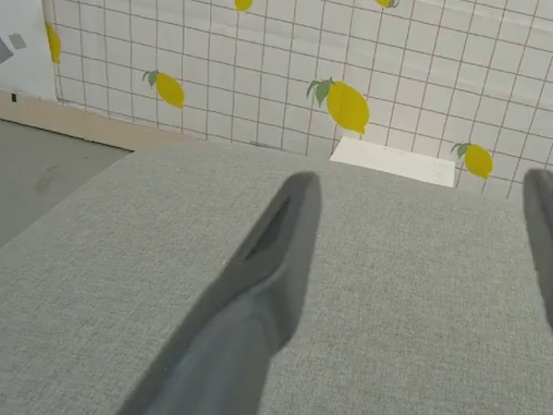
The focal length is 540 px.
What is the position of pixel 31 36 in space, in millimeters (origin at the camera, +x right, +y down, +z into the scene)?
(-456, -326, 1099)

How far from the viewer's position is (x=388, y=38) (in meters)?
0.875

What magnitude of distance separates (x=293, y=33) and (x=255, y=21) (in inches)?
2.72

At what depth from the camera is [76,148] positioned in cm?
119.0

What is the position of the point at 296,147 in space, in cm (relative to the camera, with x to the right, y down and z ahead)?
(3.7, -11.6, 104.0)

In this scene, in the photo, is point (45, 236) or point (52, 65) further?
point (52, 65)

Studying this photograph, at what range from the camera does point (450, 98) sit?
2.930 feet

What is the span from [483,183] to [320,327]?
28.87 inches

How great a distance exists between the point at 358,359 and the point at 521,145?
741 millimetres

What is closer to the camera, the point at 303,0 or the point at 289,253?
the point at 289,253

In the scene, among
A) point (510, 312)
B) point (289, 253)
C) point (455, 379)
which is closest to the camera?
point (289, 253)

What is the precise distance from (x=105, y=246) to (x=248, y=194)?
0.361ft

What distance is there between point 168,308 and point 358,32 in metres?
0.688

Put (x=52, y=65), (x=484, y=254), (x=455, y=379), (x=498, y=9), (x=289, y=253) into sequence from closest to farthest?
1. (x=289, y=253)
2. (x=455, y=379)
3. (x=484, y=254)
4. (x=498, y=9)
5. (x=52, y=65)

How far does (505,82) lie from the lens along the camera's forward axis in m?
0.845

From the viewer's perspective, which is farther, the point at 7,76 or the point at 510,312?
the point at 7,76

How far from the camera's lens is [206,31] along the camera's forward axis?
38.51 inches

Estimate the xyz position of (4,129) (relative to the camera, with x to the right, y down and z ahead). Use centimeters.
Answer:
(-54.8, -16.7, 122.9)

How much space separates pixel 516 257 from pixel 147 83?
0.864 meters

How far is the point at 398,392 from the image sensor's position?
0.898ft

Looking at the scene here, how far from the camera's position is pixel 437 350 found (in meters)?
0.294

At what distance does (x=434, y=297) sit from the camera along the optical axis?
33.0 cm

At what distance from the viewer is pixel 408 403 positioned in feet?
0.879
